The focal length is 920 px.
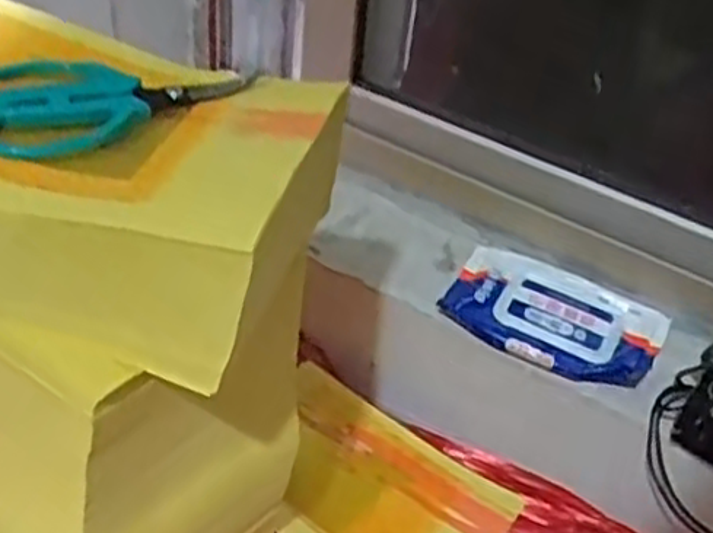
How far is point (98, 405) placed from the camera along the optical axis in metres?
0.45

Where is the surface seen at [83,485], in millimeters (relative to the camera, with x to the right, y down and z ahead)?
(-142, 114, 484)

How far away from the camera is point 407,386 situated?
0.78m

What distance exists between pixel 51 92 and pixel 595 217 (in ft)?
1.42

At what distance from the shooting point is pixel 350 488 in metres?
0.75

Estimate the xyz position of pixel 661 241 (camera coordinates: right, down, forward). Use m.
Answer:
(0.238, -0.020, 0.714)

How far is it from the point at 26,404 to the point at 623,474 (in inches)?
17.51

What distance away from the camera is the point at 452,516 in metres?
0.73

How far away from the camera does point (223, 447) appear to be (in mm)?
561

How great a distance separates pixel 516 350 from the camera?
717 mm

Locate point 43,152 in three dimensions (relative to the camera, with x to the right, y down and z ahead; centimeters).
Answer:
(-16.2, -5.9, 48.0)

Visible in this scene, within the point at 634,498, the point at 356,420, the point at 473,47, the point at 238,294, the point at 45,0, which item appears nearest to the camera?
the point at 238,294

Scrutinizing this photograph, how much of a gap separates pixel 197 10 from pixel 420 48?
1.252ft

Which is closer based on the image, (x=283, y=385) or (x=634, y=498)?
(x=283, y=385)

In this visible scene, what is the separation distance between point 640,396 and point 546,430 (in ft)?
0.27

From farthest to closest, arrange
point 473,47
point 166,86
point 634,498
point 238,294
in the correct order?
point 473,47 > point 634,498 > point 166,86 > point 238,294

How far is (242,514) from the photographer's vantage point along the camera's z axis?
1.961 feet

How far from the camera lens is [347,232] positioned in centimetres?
81.6

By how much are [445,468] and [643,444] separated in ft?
0.55

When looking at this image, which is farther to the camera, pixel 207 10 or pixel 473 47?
pixel 473 47

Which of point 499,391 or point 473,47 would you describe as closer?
point 499,391

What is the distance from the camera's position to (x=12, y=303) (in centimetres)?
46.0

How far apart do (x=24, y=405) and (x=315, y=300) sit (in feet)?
1.23
